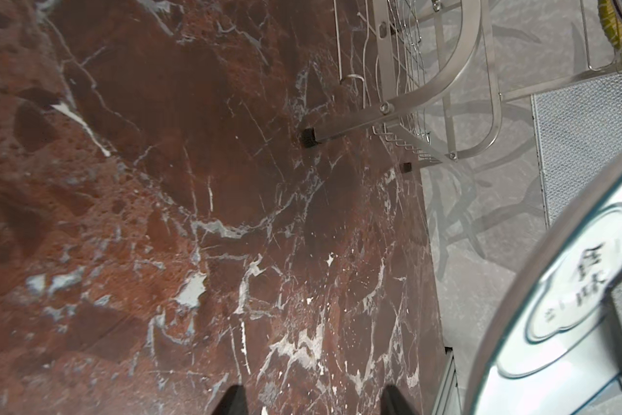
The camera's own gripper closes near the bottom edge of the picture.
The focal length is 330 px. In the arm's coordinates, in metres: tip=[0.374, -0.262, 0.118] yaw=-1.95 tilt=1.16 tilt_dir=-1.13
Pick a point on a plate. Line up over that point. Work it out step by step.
Plate: at (560, 369)
Going straight down, the gripper lands at: (116, 374)
Gap right in the picture ≈ 0.178 m
Gap up in the picture ≈ -0.009 m
Picture right, in the arm's axes = (cos(yaw), sin(yaw)) = (cos(-1.95), sin(-1.95)) = (-0.370, -0.929)
Picture up, in the arm's axes = (-sin(yaw), cos(yaw)) = (0.929, -0.370)
Move = gap right × picture right + gap up × picture up = 0.178 × (-0.370, -0.929) + (-0.009) × (0.929, -0.370) = (-0.074, -0.162) m
New position = tip + move = (0.374, -0.262) + (-0.074, -0.162) = (0.300, -0.424) m
Length of the move = √((-0.074)² + (-0.162)²) = 0.178 m
Lined up already (within 0.02 m)? 0.178 ≥ 0.02, so no
